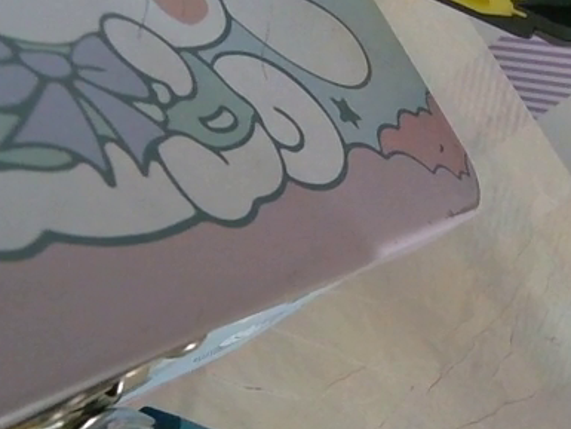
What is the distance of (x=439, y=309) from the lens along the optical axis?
0.23m

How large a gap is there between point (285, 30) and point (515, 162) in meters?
0.37

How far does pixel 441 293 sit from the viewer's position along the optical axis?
0.24m

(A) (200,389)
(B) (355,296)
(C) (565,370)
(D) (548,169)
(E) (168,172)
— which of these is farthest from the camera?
(D) (548,169)

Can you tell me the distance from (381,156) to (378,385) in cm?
11.3

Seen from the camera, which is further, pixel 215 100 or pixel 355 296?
pixel 355 296

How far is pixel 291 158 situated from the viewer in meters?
0.07

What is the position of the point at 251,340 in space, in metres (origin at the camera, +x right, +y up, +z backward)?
(-0.009, -0.034, -0.155)

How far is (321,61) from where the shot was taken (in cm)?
8.9

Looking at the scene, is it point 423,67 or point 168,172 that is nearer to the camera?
point 168,172

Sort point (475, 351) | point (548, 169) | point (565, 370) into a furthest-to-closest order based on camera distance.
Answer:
point (548, 169)
point (565, 370)
point (475, 351)

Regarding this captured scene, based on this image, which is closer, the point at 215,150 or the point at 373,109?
the point at 215,150

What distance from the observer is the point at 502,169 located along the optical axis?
382 millimetres

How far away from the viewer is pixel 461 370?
0.717ft

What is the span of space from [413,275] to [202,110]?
18.0 centimetres

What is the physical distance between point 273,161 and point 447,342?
175 mm

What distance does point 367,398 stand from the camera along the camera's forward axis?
0.17m

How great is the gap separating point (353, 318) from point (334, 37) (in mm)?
114

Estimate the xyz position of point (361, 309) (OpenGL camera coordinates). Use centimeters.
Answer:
(2.6, -3.2, -19.5)

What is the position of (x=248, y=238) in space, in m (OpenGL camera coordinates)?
(-0.004, -0.003, -0.061)

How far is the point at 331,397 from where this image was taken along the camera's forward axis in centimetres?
16.4

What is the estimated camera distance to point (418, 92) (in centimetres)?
11.0

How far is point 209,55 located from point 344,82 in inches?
1.07
